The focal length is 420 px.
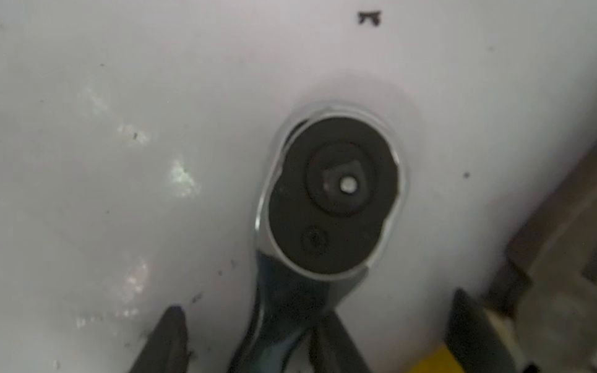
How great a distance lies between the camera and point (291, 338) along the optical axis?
95 mm

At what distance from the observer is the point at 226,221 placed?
99 mm

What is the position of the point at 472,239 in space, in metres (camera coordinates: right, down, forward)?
(0.038, 0.010, 0.104)

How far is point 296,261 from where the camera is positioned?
86 millimetres

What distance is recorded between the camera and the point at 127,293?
0.101m

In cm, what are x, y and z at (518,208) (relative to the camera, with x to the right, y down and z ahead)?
(4.8, 0.3, 10.3)

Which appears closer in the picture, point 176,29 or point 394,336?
point 176,29

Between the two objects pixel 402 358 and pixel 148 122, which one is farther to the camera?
pixel 402 358

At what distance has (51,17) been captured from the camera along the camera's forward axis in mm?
82

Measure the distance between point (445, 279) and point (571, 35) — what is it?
0.188 feet

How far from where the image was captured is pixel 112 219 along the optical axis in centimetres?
9.6

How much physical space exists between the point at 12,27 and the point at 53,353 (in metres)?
0.074

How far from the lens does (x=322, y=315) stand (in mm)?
93

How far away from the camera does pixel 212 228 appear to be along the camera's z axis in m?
0.099

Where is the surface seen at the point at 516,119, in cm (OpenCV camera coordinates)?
(4.7, -1.5, 9.7)

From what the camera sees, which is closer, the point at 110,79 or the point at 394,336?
the point at 110,79

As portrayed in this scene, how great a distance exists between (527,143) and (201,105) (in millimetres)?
73

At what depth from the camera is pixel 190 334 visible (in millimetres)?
105

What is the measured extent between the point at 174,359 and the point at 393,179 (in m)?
0.053
